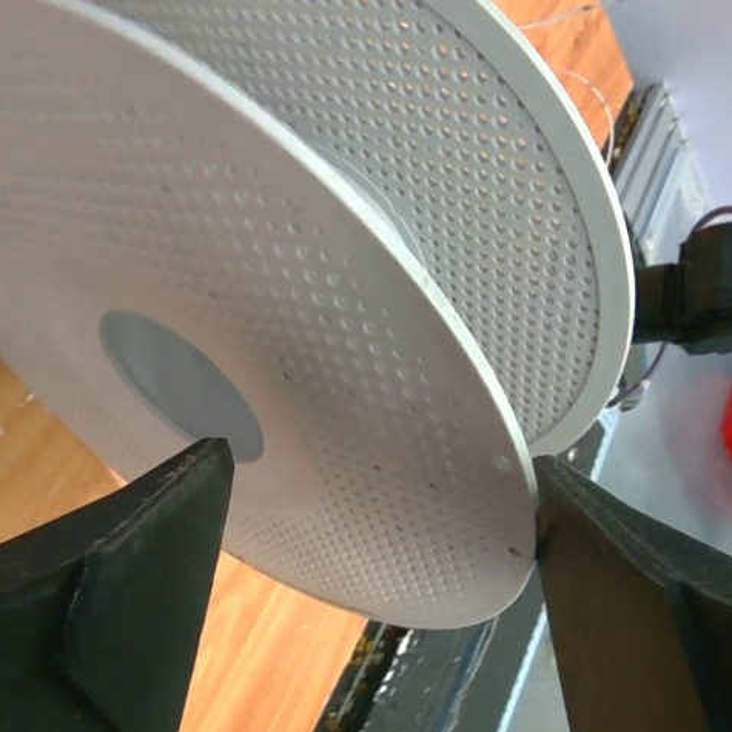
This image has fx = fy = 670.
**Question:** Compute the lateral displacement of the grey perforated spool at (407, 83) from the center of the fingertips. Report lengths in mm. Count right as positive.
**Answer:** 5

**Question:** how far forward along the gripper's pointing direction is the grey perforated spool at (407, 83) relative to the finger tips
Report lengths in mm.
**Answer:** 54

